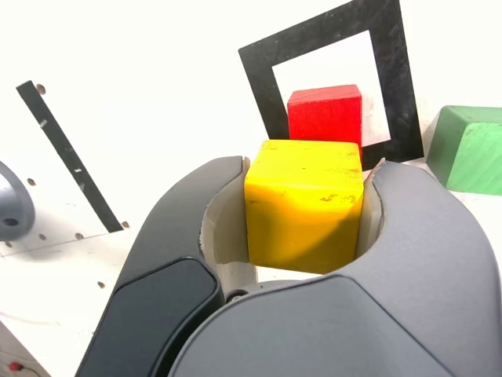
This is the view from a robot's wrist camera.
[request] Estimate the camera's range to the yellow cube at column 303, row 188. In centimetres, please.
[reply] It's about 9.8 cm away.
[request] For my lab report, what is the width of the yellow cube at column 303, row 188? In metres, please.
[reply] Roughly 0.038 m.
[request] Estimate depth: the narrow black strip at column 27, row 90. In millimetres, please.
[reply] It's roughly 252 mm from the lens.
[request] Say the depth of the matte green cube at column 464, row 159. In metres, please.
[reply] 0.161 m from the camera.
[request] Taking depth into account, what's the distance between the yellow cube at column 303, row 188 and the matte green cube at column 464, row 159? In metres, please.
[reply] It comes to 0.116 m.
